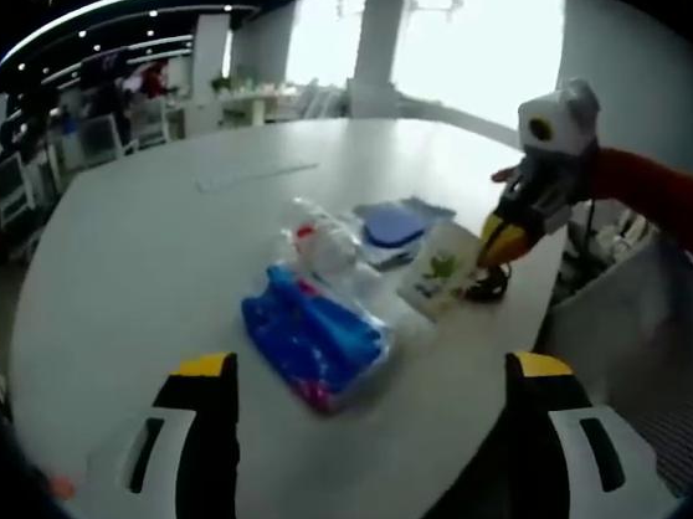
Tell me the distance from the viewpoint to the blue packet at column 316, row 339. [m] 0.203 m
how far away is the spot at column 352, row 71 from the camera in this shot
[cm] 275.0 cm
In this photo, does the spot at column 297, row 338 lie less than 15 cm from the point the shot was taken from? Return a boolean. False
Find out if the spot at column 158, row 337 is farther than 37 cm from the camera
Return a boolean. False
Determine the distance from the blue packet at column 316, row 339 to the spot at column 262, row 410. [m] 0.075 m
